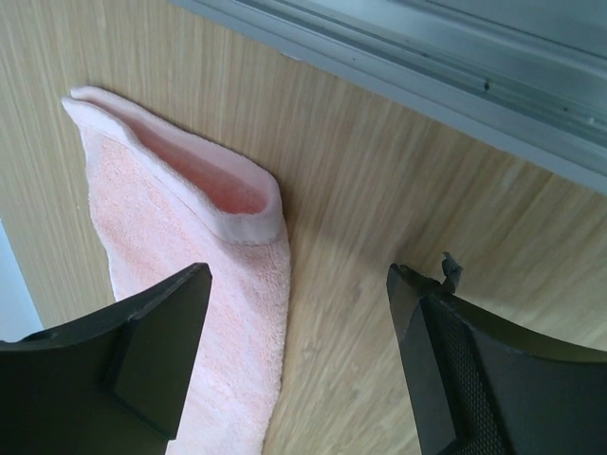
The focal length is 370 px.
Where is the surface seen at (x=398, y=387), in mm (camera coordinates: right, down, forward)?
(46, 78, 181)

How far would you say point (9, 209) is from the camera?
0.43 m

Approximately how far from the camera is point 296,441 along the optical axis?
0.27m

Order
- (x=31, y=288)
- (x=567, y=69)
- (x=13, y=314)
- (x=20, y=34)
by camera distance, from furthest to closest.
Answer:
(x=13, y=314) → (x=31, y=288) → (x=20, y=34) → (x=567, y=69)

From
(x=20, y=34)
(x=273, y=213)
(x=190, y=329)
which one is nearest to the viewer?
(x=190, y=329)

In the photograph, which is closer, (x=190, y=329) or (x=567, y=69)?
(x=567, y=69)

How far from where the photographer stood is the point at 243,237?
153mm

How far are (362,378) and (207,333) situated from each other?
115 mm

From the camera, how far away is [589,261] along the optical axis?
0.359ft

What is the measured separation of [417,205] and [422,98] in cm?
3.7

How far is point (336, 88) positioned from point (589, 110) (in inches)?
2.95

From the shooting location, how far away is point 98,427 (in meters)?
0.07

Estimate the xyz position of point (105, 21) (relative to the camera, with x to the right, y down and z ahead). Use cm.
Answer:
(-10.1, -10.5, 18.6)

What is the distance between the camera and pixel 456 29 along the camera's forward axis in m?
0.11

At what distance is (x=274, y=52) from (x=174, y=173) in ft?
0.22

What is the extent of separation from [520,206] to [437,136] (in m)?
0.03

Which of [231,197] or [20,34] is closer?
[231,197]

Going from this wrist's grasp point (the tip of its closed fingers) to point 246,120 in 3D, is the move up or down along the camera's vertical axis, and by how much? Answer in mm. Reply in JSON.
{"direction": "up", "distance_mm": 64}

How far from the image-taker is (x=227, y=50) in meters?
0.15

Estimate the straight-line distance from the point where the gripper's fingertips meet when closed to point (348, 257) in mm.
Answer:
26

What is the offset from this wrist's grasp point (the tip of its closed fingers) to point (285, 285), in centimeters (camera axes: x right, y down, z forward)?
(-0.7, 1.0, 2.8)

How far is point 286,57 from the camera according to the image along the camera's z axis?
13.7 centimetres

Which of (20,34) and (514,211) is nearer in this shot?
(514,211)

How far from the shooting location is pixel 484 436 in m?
0.07

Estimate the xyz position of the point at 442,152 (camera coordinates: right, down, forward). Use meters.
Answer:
(0.045, -0.024, 0.120)

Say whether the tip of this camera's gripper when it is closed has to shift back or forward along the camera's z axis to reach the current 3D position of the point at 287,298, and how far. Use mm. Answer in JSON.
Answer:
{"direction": "forward", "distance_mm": 38}

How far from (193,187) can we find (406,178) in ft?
0.29
